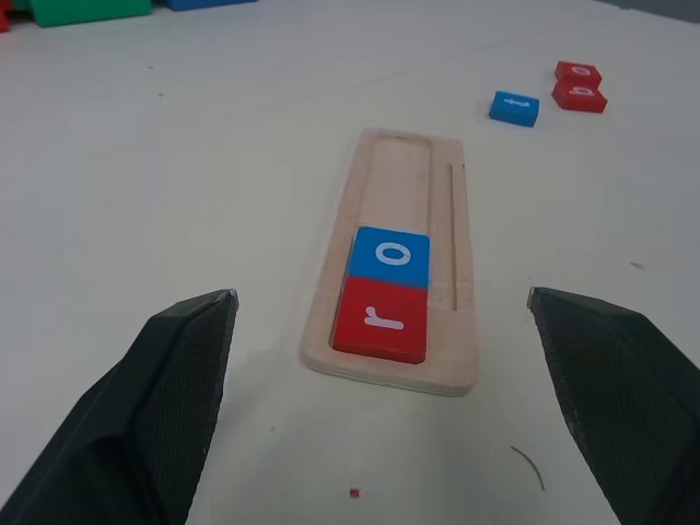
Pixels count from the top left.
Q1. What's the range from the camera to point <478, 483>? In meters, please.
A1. 0.12 meters.

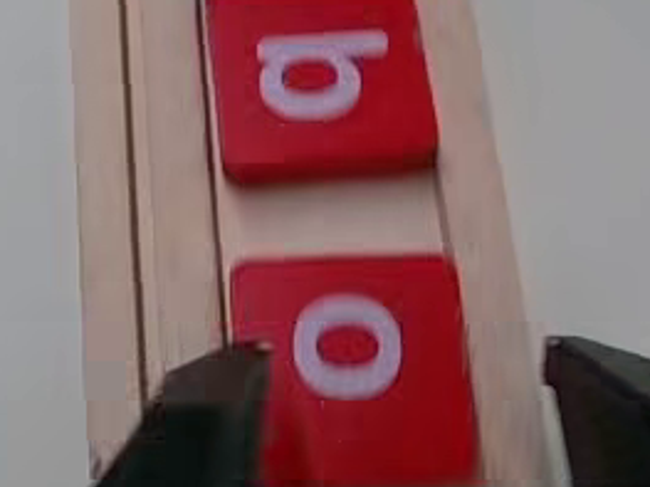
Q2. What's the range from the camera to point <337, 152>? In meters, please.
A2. 0.14 meters.

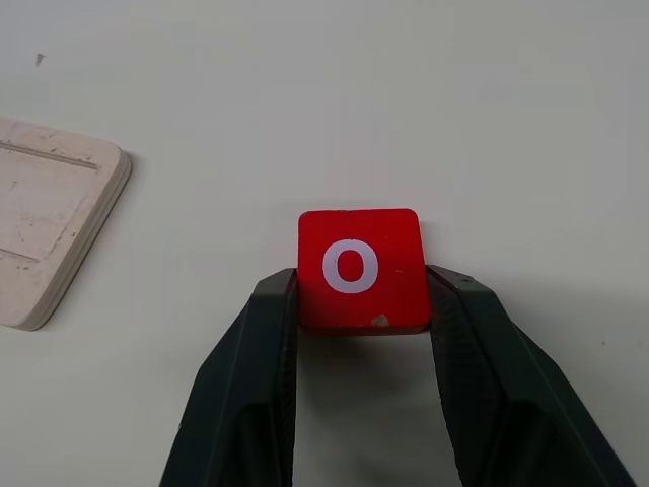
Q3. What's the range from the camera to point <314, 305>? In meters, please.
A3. 0.09 meters.

